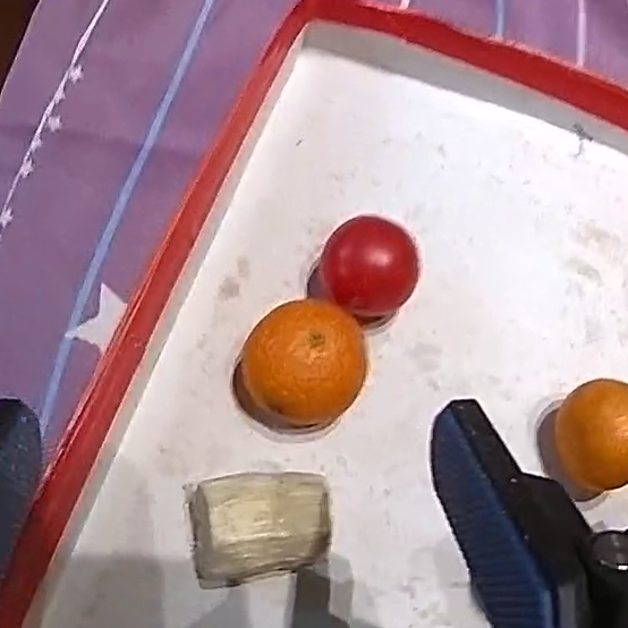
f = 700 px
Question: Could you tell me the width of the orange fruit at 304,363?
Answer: approx. 1.4 inches

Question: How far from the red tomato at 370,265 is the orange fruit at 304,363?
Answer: approx. 1.5 inches

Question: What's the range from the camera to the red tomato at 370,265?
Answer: approx. 8.1 inches

